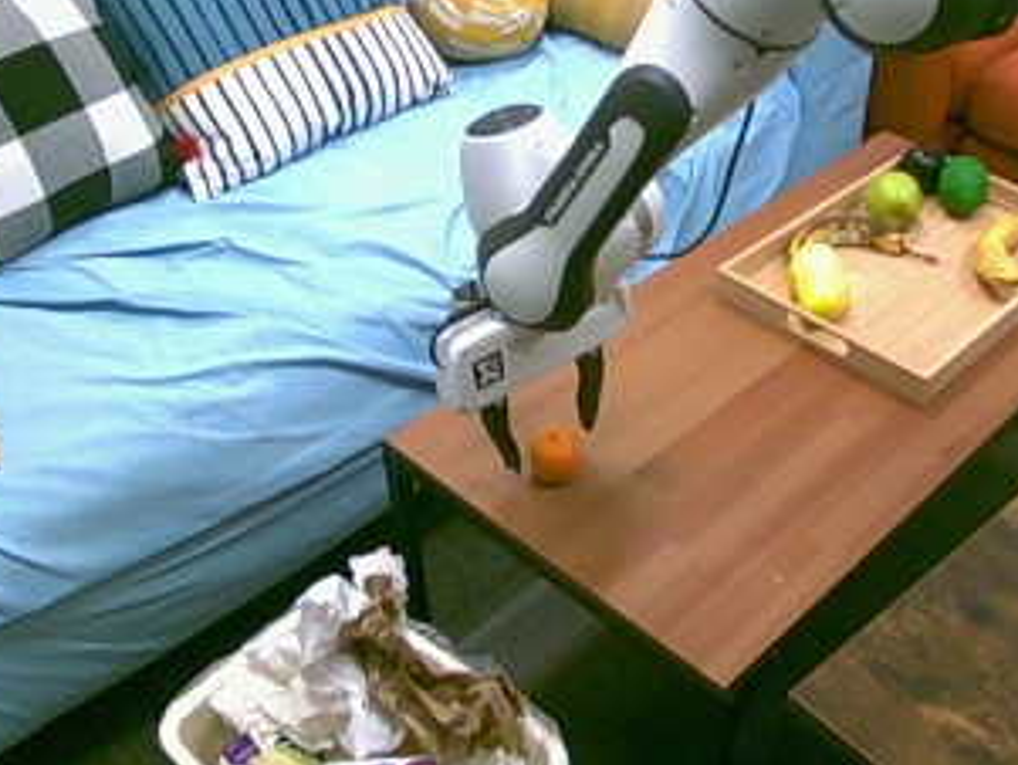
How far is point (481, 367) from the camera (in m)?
1.182
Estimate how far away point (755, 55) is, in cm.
92.7
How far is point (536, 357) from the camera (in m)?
1.220
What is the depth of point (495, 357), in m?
1.191
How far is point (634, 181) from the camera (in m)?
0.960
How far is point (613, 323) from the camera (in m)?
1.269
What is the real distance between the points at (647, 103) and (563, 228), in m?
0.124
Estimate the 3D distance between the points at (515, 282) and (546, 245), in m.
0.041
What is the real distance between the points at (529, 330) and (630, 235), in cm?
18.1
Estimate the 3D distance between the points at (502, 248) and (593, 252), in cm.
7.6
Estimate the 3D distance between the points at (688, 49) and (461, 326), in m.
0.367
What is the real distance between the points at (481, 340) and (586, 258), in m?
0.206
